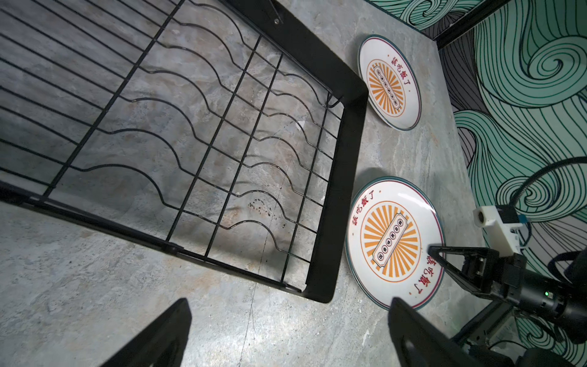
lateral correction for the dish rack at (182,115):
left
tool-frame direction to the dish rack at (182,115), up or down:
up
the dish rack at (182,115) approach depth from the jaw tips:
6.9 inches
